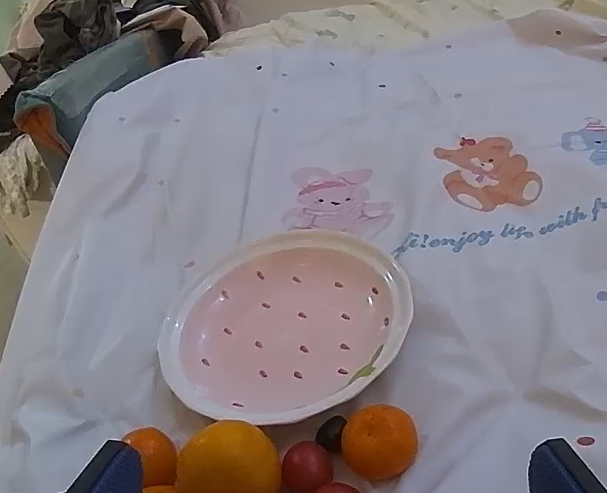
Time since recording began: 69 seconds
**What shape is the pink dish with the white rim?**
Oval

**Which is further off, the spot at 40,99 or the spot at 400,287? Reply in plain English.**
I'd go with the spot at 40,99.

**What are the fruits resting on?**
They are resting on a white cloth printed with cartoon animals.

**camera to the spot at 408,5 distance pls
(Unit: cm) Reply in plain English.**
Looks like 109.2 centimetres.

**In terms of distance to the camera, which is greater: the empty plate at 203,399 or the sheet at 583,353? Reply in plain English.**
It's the empty plate.

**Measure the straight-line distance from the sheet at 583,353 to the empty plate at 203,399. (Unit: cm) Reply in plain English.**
Just about 26.1 centimetres.

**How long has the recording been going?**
69 seconds

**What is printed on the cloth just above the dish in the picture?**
It is a pink cartoon bunny.

